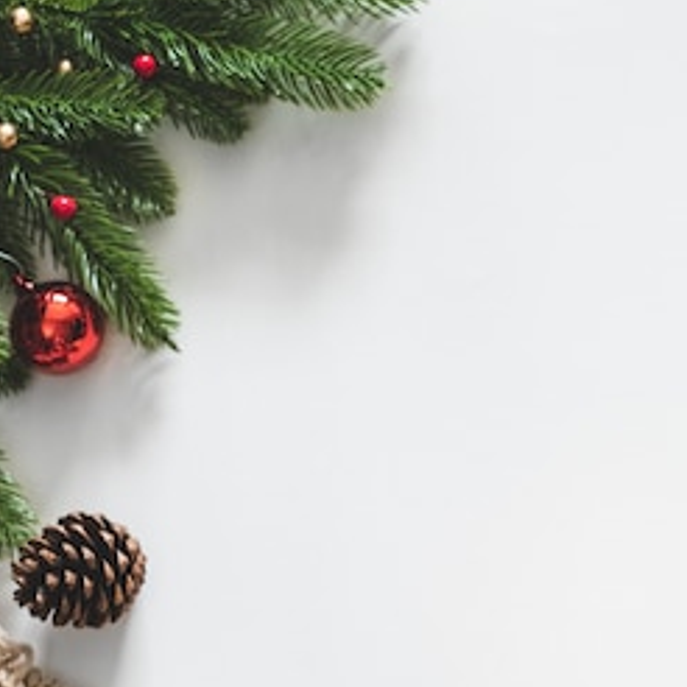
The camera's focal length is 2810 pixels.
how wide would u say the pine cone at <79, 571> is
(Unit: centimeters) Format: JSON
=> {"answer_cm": 4.7}
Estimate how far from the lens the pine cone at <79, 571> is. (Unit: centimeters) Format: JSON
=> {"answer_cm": 119.5}
